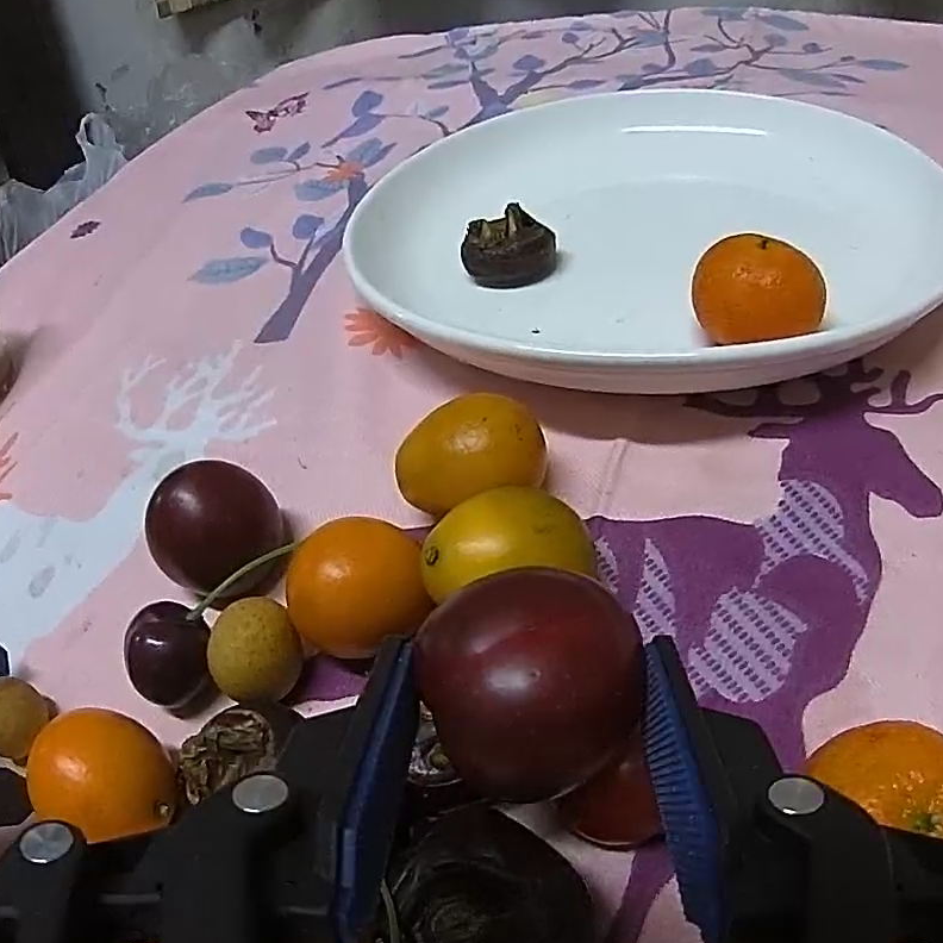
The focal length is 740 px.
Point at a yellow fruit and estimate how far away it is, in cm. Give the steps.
Position in the image: (476, 442)
Edges: (396, 473), (541, 427)
Apparent span = sqrt((541 - 396)^2 + (473 - 427)^2) = 152 px
Actual span ≈ 4.1 cm
Distance from the camera = focal length * actual span / apparent span = 740 * 4.1 / 152 = 20.0 cm
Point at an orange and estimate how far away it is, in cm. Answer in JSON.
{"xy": [754, 286], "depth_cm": 21.0}
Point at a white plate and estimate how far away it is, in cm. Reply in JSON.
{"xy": [635, 179], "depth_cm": 34.0}
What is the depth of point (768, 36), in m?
0.502
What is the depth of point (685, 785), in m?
0.089
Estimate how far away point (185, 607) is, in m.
0.184
